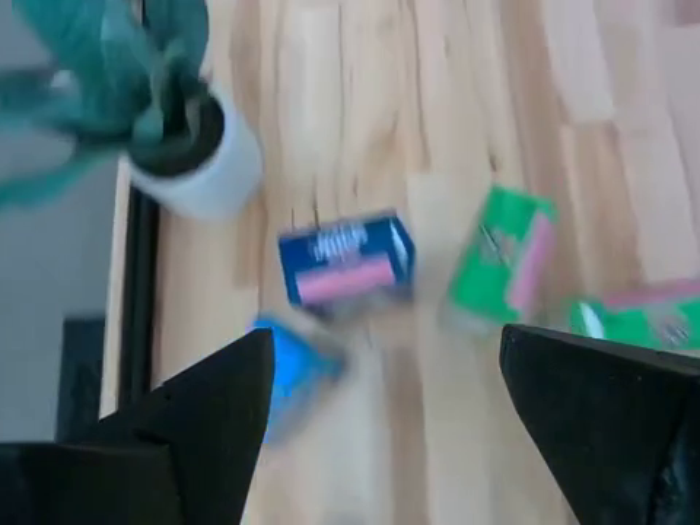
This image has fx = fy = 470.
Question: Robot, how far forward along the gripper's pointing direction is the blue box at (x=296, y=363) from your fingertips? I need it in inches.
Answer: About 5.2 in

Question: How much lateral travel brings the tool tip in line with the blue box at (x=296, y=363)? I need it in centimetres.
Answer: 3.6 cm to the left

